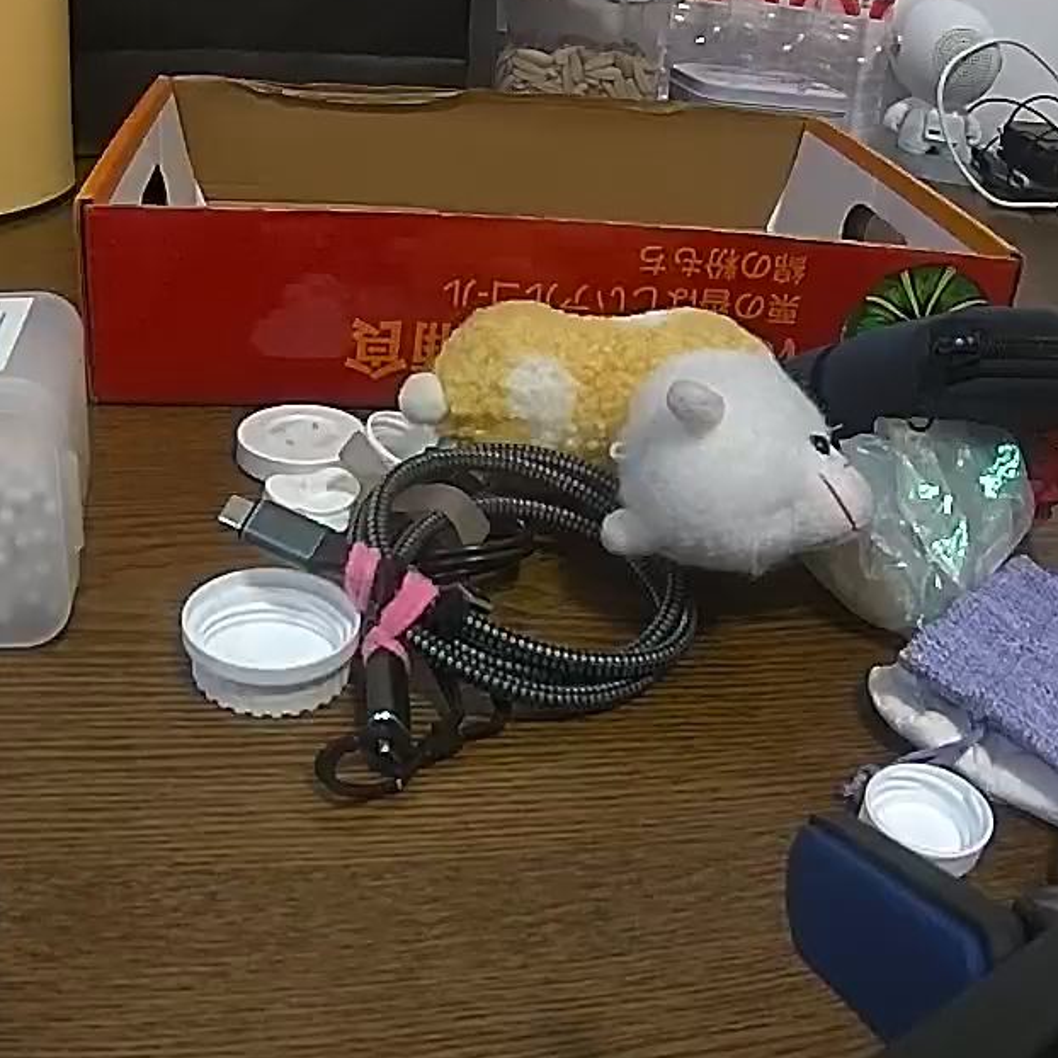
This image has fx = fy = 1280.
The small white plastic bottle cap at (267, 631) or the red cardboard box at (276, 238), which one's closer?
the small white plastic bottle cap
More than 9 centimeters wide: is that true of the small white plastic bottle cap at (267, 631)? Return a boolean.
false
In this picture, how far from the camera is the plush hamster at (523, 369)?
roughly 35.2 centimeters
